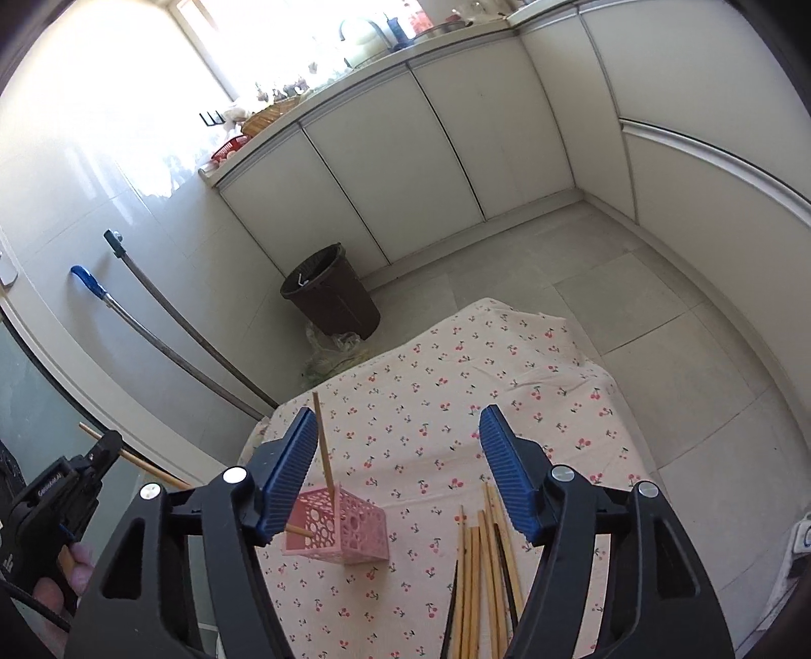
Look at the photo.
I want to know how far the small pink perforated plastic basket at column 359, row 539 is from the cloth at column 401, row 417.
Roughly 19.1cm.

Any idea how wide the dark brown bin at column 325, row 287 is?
Around 20.9cm, I'd say.

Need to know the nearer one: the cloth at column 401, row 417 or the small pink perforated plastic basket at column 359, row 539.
Closer: the small pink perforated plastic basket

